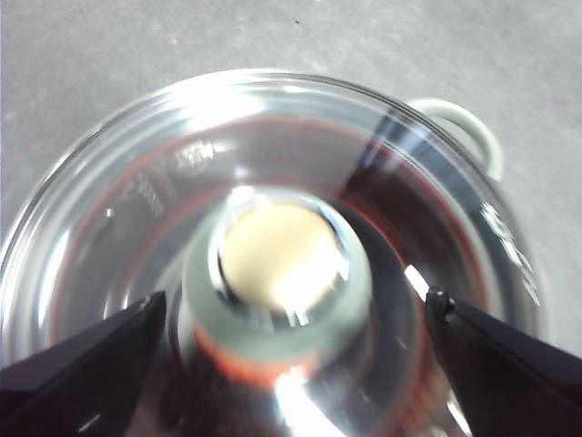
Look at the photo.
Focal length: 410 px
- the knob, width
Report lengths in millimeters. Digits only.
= 39
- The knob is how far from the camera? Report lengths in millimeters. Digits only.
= 136
